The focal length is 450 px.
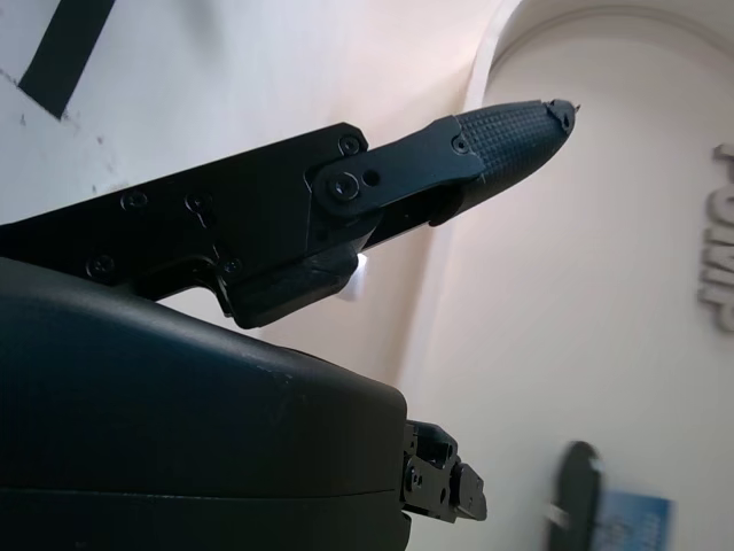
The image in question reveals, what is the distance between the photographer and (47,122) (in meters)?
0.229

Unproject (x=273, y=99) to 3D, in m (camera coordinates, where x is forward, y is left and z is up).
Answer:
(0.497, 0.114, 0.196)

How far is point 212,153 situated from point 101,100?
0.135 m

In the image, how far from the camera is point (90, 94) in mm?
254

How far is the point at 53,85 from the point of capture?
229mm

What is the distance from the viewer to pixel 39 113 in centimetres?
22.4

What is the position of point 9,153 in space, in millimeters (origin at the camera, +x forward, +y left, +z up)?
(212, 174, 59)

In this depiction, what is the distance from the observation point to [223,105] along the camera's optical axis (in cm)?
40.2

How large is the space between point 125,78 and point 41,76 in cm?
6.4

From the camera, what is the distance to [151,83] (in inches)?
12.01

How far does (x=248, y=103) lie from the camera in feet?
1.466

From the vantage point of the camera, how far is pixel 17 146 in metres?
0.216

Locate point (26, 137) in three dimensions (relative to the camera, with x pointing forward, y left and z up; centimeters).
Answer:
(21.9, 17.2, 6.9)

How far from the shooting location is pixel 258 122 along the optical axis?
0.473 meters
